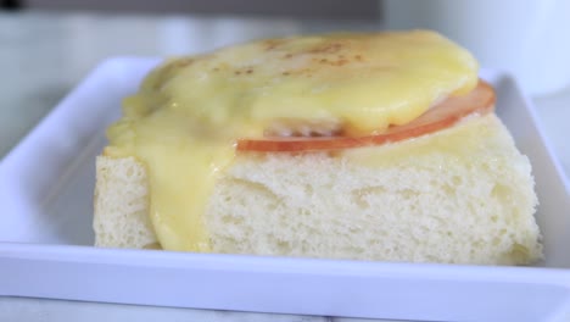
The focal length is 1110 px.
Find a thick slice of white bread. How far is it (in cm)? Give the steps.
Pixel: (357, 201)
Edge pixels: (98, 209), (536, 198)
Size in the image = √((536 - 98)² + (209 - 198)²) = 438 px
Physical size ≈ 10.1 cm
Distance = focal length × physical size / size in the image = 1110 × 10.1 / 438 = 25.6 cm
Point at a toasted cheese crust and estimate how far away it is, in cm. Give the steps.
Pixel: (270, 96)
Edge pixels: (113, 155), (457, 45)
Size in the image = √((457 - 113)² + (155 - 45)²) = 361 px
Physical size ≈ 8.5 cm
Distance = focal length × physical size / size in the image = 1110 × 8.5 / 361 = 26.1 cm
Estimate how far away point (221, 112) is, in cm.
25.9
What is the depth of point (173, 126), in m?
0.259
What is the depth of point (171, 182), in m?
0.249
